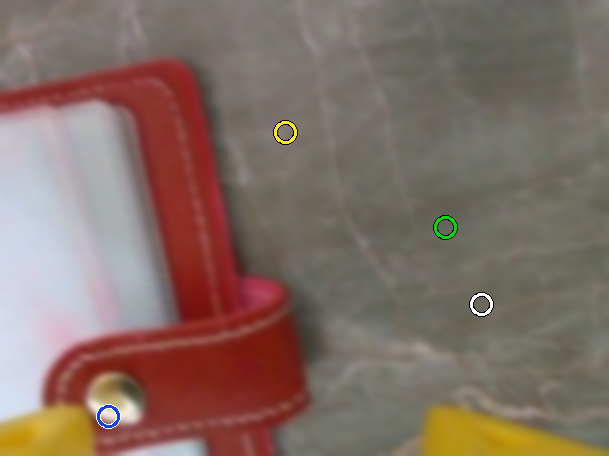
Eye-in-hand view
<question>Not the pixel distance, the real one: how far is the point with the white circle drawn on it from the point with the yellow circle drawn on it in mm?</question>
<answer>44</answer>
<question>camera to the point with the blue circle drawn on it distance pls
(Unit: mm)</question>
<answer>107</answer>
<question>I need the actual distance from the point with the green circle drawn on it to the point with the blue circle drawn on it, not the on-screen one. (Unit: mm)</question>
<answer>66</answer>
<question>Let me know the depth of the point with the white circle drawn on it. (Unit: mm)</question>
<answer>110</answer>
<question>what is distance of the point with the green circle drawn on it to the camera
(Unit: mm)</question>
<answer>107</answer>
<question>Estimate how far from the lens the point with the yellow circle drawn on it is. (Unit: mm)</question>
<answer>108</answer>
